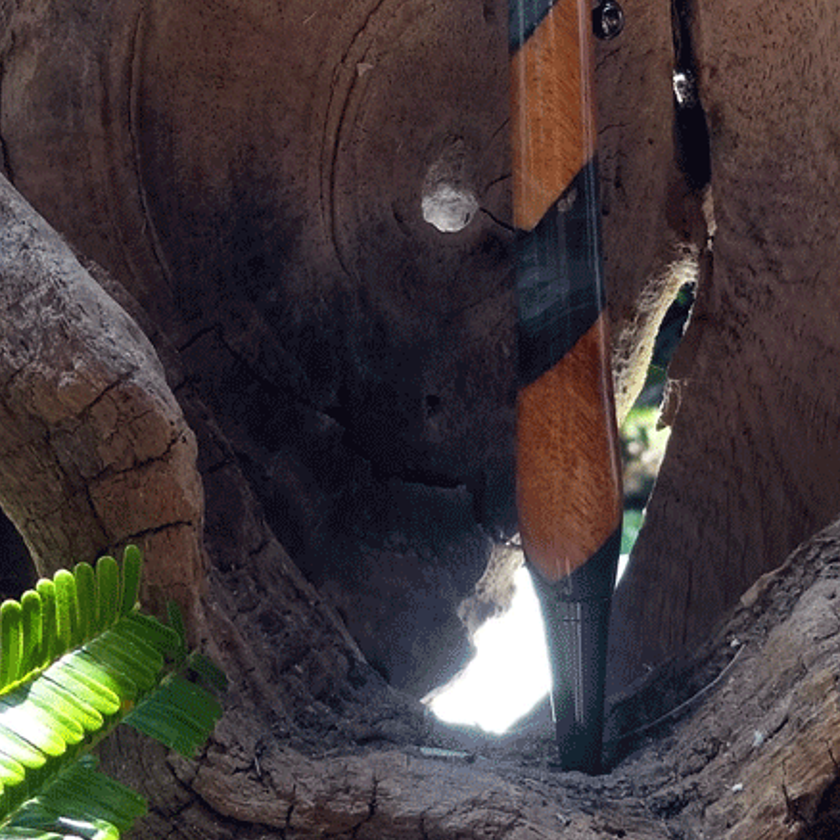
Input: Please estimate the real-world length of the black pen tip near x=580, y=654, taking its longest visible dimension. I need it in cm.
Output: Estimated 2.9 cm.
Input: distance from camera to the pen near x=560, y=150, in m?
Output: 0.296 m or so.
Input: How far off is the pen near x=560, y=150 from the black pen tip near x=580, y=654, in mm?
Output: It's about 60 mm.
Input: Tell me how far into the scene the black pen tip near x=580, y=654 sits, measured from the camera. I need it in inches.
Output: Estimated at 11.6 in.
